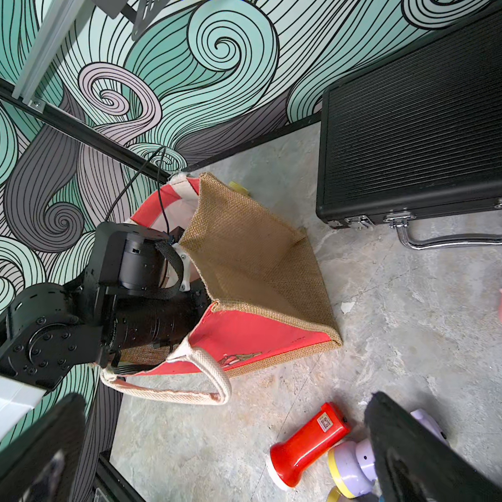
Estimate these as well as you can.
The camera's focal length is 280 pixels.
Is 'go left' good advice for getting the gripper to the red flashlight, judging by the camera view?
no
From the camera's perspective, should a hand pushing the red flashlight sideways away from the gripper start on its right or left side?
left
